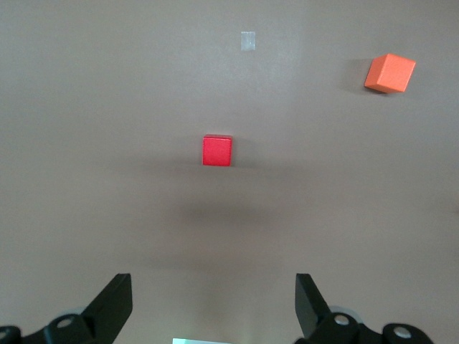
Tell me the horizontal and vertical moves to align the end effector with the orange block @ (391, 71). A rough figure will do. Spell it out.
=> Twenty-seven centimetres right; twenty centimetres up.
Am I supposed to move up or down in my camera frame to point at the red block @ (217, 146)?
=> Up.
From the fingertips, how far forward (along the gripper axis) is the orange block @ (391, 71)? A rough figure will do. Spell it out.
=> Thirty centimetres.
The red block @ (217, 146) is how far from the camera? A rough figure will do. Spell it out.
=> Forty-seven centimetres.
